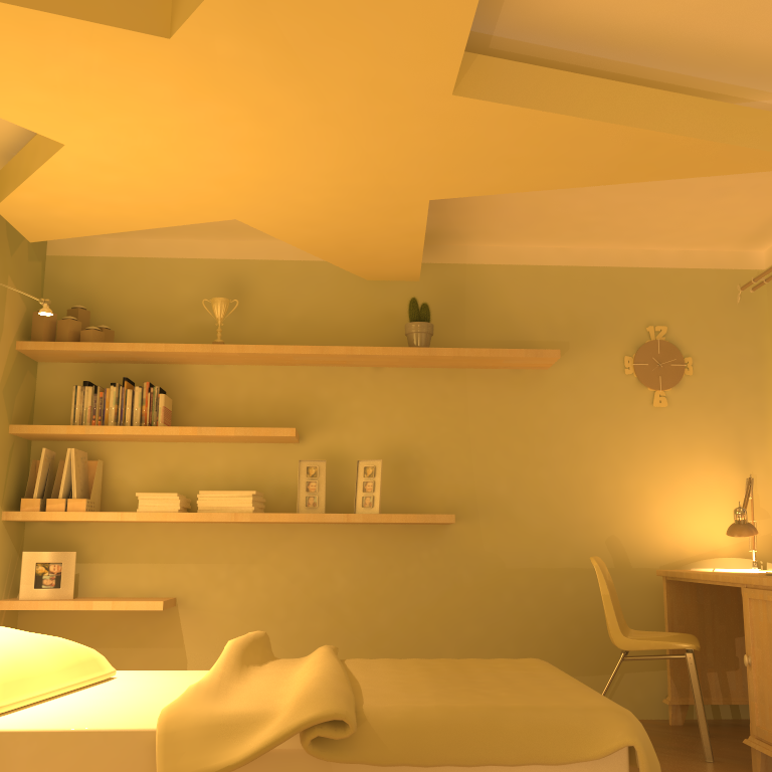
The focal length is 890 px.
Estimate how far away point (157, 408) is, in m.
4.333
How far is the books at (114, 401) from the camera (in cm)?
433.6
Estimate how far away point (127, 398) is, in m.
4.334
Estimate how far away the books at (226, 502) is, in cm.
428.2
